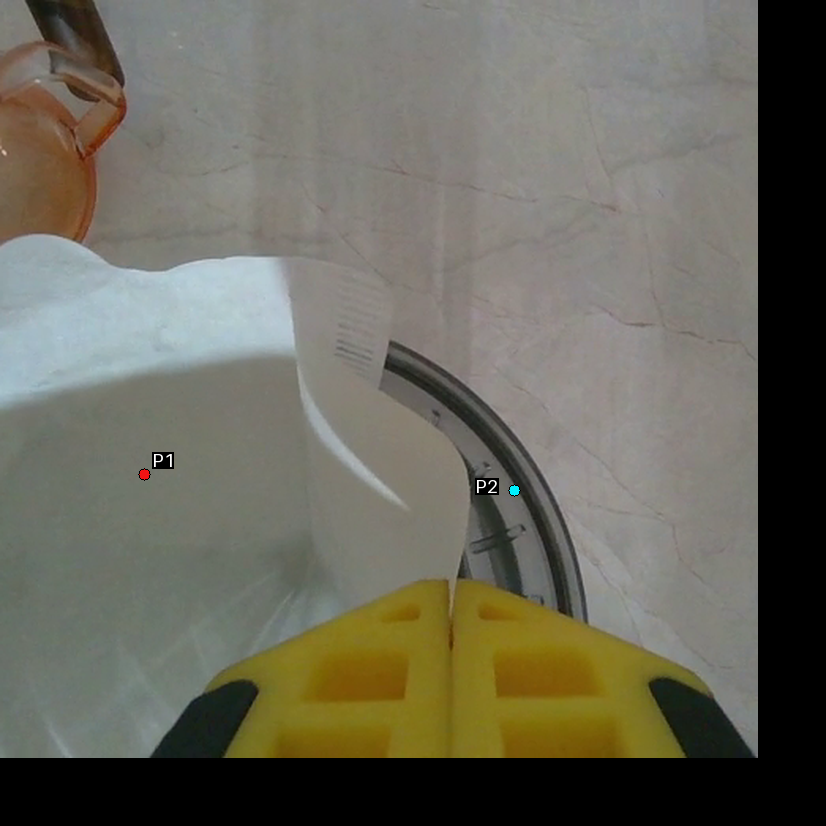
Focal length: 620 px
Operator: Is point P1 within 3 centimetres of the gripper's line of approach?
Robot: No.
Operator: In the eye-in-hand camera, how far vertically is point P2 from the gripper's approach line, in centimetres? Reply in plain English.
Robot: Moving 1.2 centimetres up aligns it.
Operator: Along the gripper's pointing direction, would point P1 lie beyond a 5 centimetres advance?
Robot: No.
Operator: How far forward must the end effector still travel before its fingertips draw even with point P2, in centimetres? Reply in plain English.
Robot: Approximately 1.5 centimetres.
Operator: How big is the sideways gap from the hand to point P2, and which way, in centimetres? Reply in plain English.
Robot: 1.1 centimetres to the right or so.
